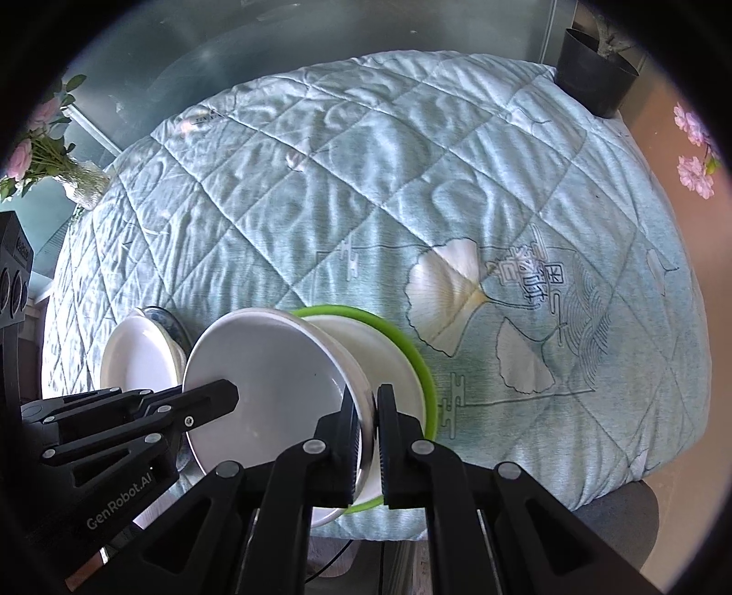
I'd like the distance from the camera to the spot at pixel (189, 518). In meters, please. 0.05
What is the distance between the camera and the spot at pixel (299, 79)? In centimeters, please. 29
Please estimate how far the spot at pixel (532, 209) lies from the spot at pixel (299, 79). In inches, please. 14
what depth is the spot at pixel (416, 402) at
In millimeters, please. 142
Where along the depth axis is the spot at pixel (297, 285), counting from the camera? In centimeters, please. 23
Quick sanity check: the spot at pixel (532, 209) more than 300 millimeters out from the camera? No.
